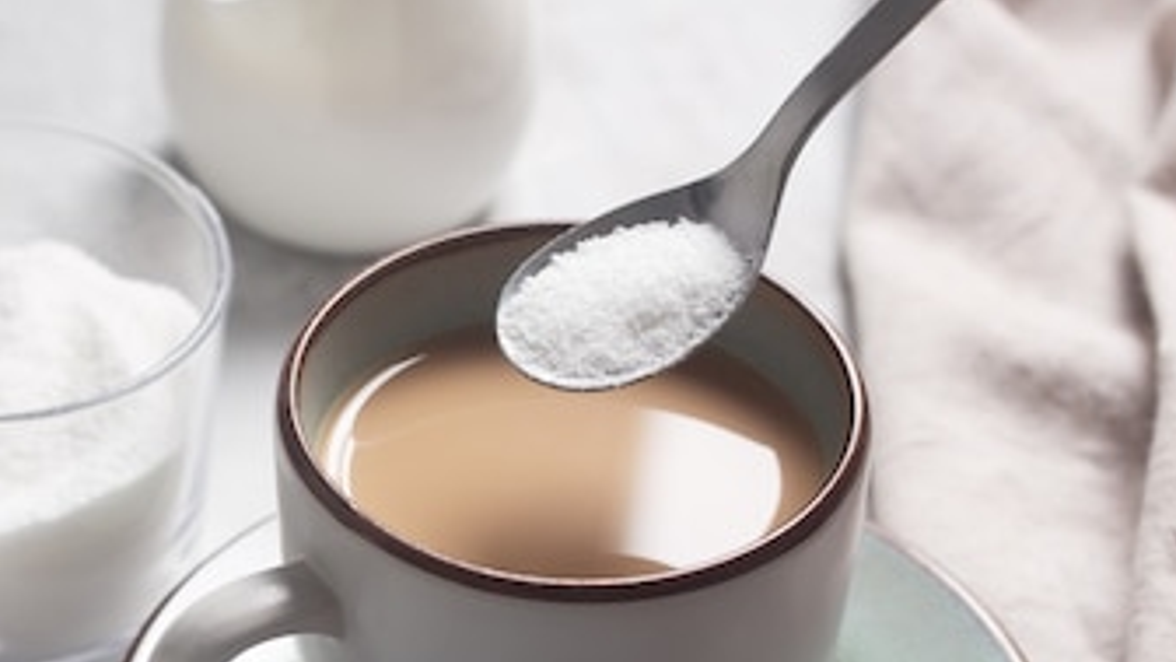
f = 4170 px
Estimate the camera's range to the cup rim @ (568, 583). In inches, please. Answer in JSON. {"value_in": 23.3}
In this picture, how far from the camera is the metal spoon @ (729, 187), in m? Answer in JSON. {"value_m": 0.665}
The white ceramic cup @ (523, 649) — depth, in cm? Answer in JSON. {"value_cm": 59.9}
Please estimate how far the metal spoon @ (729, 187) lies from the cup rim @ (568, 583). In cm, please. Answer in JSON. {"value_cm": 10.1}
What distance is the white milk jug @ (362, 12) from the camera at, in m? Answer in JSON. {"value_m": 0.772}
